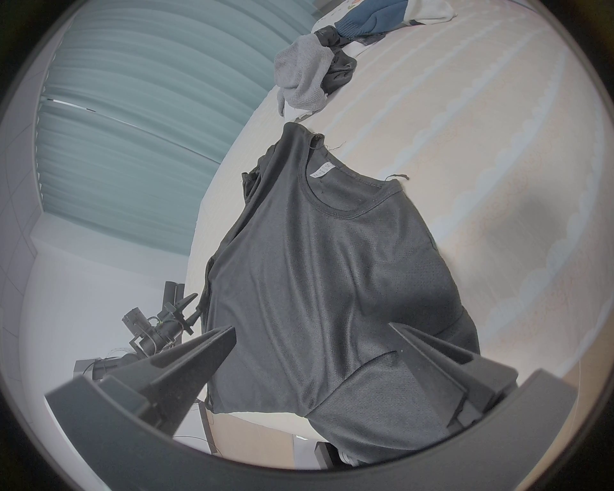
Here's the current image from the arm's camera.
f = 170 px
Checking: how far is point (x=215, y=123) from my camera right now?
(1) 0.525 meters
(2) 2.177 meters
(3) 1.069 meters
(3)
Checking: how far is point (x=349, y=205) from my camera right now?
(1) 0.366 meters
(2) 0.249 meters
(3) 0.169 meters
(3)
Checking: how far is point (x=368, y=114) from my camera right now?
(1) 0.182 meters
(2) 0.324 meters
(1)
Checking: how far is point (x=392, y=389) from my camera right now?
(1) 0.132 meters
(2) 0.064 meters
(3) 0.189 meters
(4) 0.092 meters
(4)
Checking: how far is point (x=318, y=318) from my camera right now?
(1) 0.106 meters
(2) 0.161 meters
(2)
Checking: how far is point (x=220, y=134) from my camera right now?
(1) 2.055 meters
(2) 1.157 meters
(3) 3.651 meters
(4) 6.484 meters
(2)
